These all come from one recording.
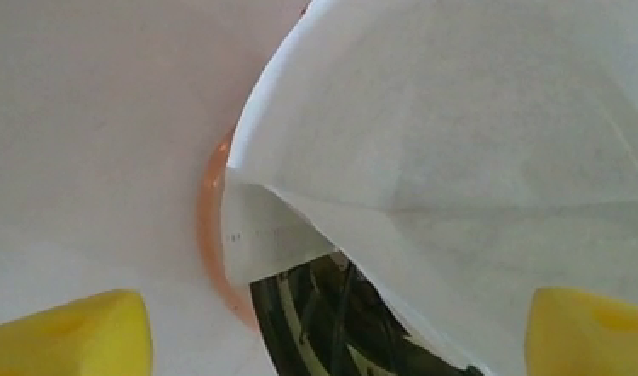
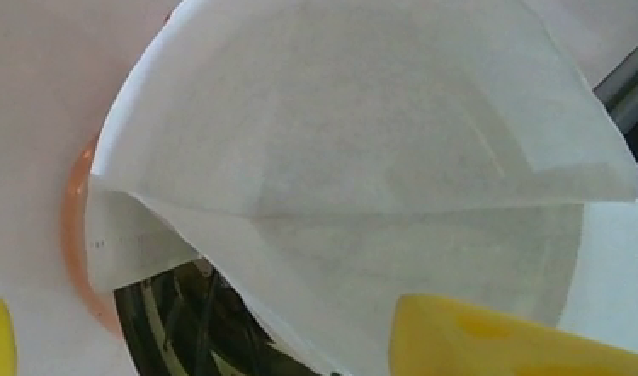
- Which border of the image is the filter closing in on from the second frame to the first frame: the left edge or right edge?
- Right edge.
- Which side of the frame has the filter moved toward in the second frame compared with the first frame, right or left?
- Left.
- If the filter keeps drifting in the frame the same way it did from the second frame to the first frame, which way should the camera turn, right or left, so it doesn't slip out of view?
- Right.
